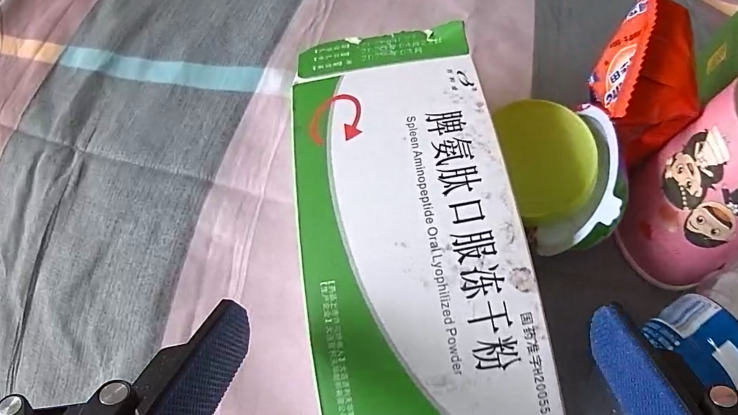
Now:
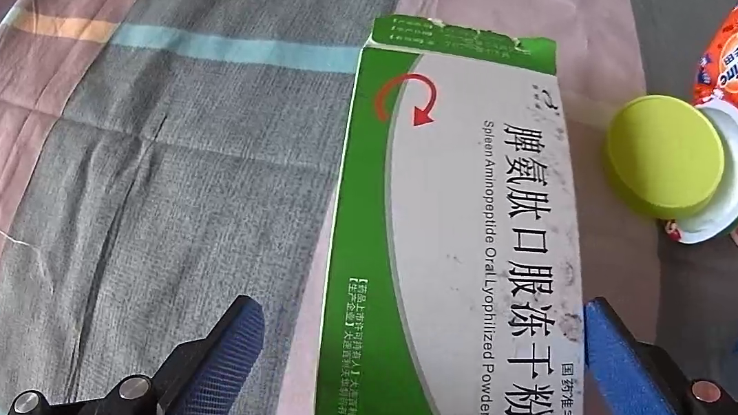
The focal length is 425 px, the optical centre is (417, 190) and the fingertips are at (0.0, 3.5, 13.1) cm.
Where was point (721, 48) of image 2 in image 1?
[608, 65]
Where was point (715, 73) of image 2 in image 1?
[602, 93]
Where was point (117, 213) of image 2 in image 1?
[53, 211]
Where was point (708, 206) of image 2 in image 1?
[569, 220]
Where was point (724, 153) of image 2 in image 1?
[598, 164]
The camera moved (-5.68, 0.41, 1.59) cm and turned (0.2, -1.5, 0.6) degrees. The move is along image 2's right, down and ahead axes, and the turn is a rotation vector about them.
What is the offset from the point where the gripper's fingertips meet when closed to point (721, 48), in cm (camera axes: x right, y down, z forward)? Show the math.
Same point in image 1: (608, 65)
Lens distortion: too large to triangulate
Depth ≈ 15.8 cm
Right of the camera ≈ 14.8 cm
Down from the camera ≈ -6.9 cm
From the fingertips = (right, down, depth) − fingertips = (14.8, -6.9, 15.8) − (0.0, 3.5, 13.1) = (14.8, -10.4, 2.7) cm
Is that point where the fingertips would close? no
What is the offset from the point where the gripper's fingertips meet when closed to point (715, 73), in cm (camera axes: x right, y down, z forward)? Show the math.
Same point in image 1: (602, 93)
Lens distortion: too large to triangulate
Depth ≈ 16.1 cm
Right of the camera ≈ 14.3 cm
Down from the camera ≈ -5.6 cm
From the fingertips = (right, down, depth) − fingertips = (14.3, -5.6, 16.1) − (0.0, 3.5, 13.1) = (14.3, -9.1, 3.0) cm
Is that point where the fingertips would close? no
